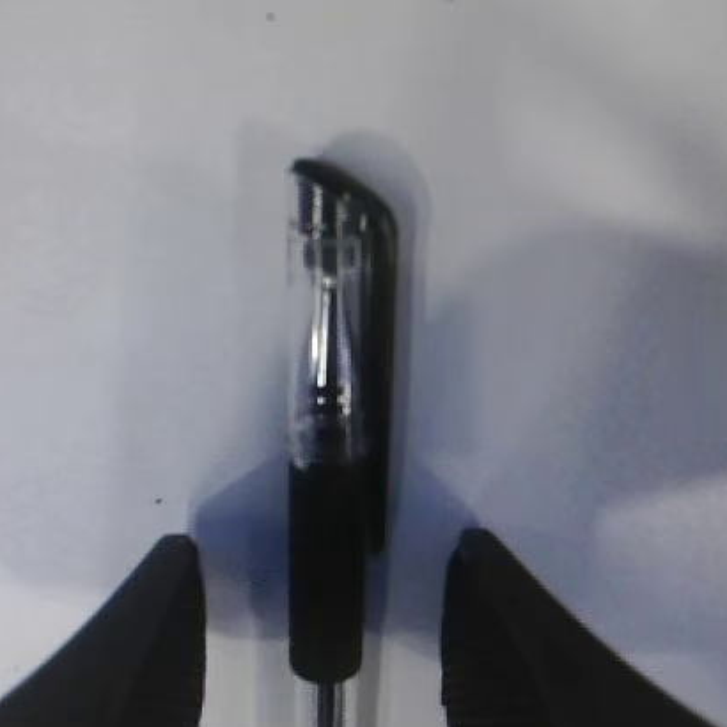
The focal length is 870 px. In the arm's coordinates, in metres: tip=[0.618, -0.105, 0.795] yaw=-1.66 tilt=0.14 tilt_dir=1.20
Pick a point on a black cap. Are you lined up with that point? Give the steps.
Black cap: at (330, 428)
Where the gripper would land: (317, 558)
Error right in the image ~ 0.002 m
Error up in the image ~ 0.023 m
Image right, in the arm's axes = (cos(yaw), sin(yaw)) = (cos(-1.66), sin(-1.66)) = (-0.089, -0.996)
Image up, in the arm's axes = (-sin(yaw), cos(yaw)) = (0.996, -0.089)
Move = error right * image right + error up * image up = 0.002 * (-0.089, -0.996) + 0.023 * (0.996, -0.089) = (0.023, -0.004) m
Target = tip + move = (0.618, -0.105) + (0.023, -0.004) = (0.641, -0.109) m
Distance to move = sqrt(0.023**2 + (-0.004)**2) = 0.023 m
Lined up (within 0.02 m)? 0.023 >= 0.02, so no
